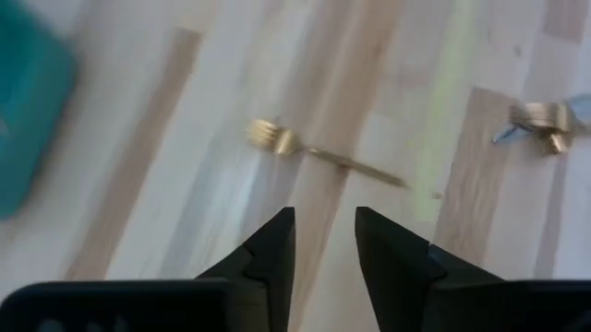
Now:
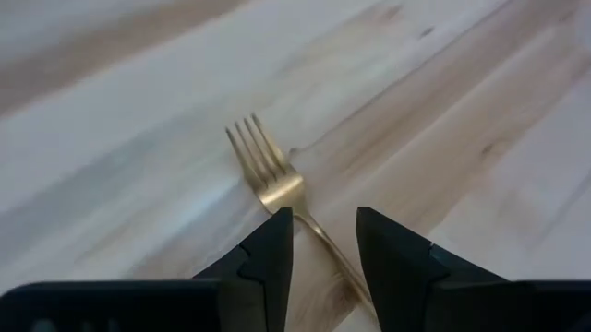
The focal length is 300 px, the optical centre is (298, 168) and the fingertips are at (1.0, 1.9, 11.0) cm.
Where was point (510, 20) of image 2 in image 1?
out of view
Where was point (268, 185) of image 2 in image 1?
[274, 143]
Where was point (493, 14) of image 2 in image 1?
out of view
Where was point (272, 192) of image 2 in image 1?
[280, 145]
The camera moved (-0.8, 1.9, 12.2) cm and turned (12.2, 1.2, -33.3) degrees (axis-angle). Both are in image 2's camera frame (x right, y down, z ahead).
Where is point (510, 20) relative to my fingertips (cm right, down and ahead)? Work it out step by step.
Same point in image 1: out of view, so can't triangulate
Depth ~ 22.6 cm
Right of the camera ~ 16.2 cm
Down from the camera ~ -11.3 cm
From the fingertips = (right, down, depth) - fingertips = (16.2, -11.3, 22.6) - (1.0, 1.9, 11.0) = (15.2, -13.2, 11.6) cm
Is that point where the fingertips would close? no
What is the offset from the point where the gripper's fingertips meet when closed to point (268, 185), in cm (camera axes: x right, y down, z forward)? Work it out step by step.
Same point in image 1: (274, 143)
Lens distortion: small
Without the rotation = (274, 143) rotated by (-12.2, -1.2, 33.3) degrees = (268, 193)
Shift in y = 193 - 185 = 8 px, too small to triangulate
Depth ~ 15.4 cm
Right of the camera = (x - centre x) * depth / focal length = (268 - 298) * 15.4 / 300 = -1.5 cm
Down from the camera = (y - centre y) * depth / focal length = (185 - 168) * 15.4 / 300 = 0.9 cm
From the fingertips = (right, down, depth) - fingertips = (-1.5, 0.9, 15.4) - (1.0, 1.9, 11.0) = (-2.5, -1.0, 4.4) cm
Is that point where the fingertips would close? no
